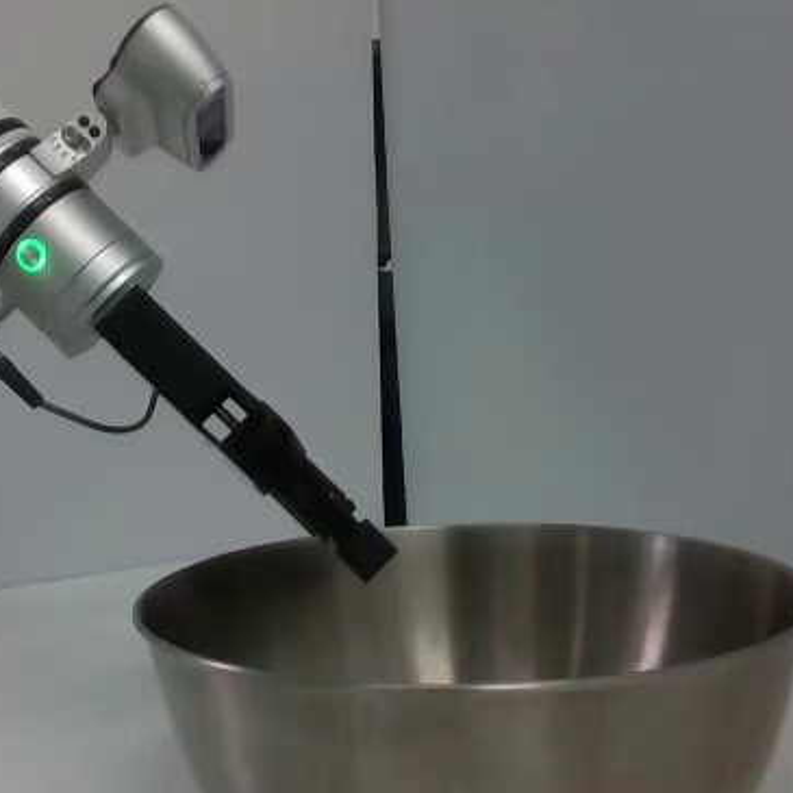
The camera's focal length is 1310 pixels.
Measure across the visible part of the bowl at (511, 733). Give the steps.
Physical size ≈ 17.8 cm
Opposite edges: (174, 726), (778, 726)
Size in the image = 778 - 174 = 604 px
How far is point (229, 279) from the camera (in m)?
0.941
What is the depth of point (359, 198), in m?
0.982
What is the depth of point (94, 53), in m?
0.876
